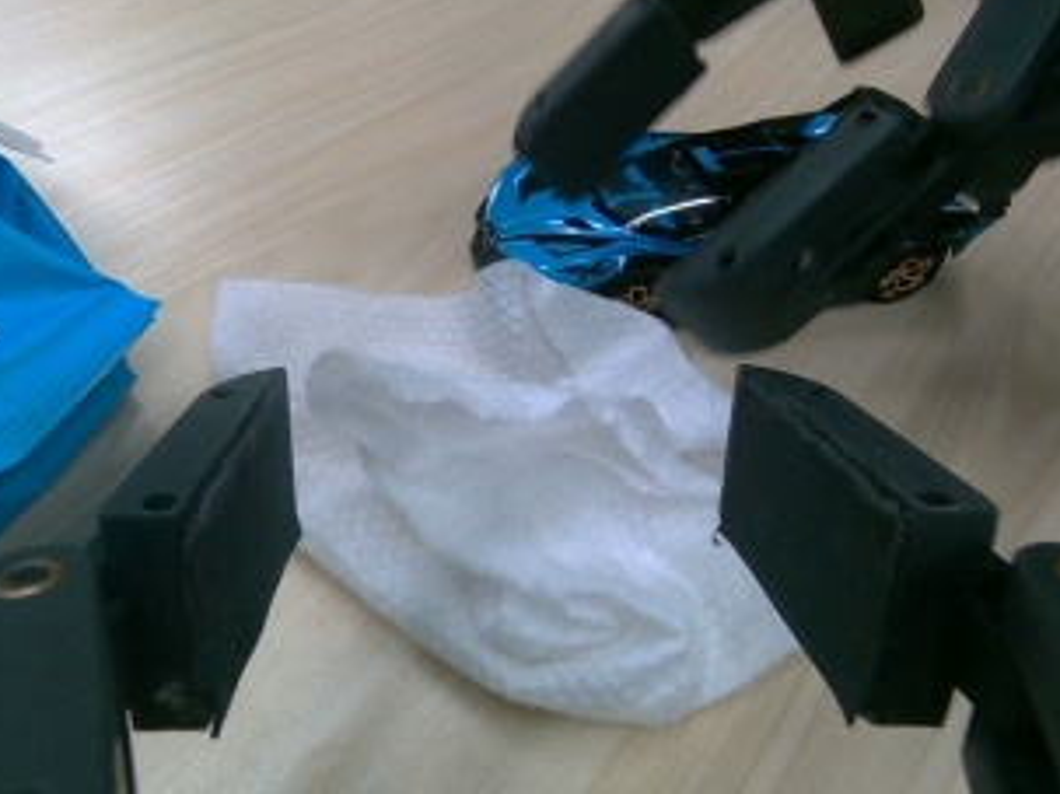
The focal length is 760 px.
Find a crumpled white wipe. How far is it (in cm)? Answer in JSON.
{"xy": [536, 515], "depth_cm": 16.0}
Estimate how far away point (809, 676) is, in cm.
15.6
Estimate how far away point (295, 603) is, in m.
0.16
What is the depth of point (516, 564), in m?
0.15
